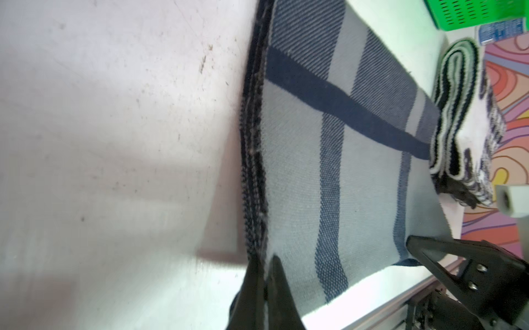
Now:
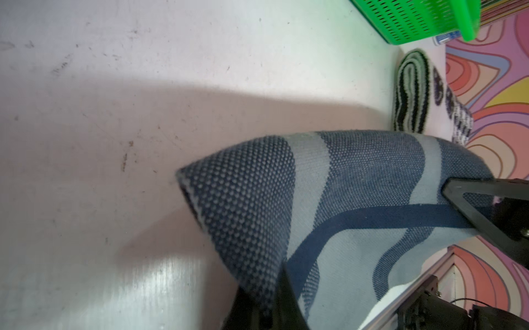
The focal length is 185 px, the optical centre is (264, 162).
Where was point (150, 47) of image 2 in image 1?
out of view
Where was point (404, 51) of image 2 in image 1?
[450, 40]
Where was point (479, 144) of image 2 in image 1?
[507, 156]
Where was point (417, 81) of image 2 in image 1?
[463, 69]
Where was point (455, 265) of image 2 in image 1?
hidden
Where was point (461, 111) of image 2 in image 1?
[497, 114]
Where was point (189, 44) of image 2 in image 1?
out of view
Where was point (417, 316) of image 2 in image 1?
[426, 311]
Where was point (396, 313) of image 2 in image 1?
[406, 304]
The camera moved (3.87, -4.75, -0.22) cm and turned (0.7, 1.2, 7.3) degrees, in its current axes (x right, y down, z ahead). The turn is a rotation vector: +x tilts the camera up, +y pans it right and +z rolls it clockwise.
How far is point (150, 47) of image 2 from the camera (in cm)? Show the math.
Match in image 1: out of view, so can't triangulate
Depth by eye ≈ 11.8 cm
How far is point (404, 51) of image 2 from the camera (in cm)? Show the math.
Match in image 1: (450, 40)
Lens distortion: small, but non-square pixels can throw off triangulation
Depth by eye ≈ 35.7 cm
